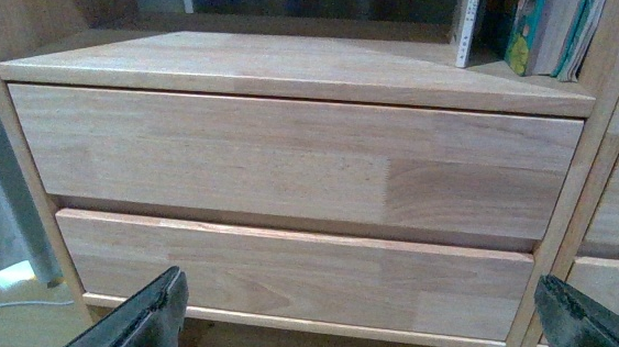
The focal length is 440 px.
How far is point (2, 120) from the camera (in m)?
0.463
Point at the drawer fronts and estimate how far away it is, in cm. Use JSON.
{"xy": [288, 161], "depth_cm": 43.0}
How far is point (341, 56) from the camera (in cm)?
46.4
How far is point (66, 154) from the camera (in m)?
0.467
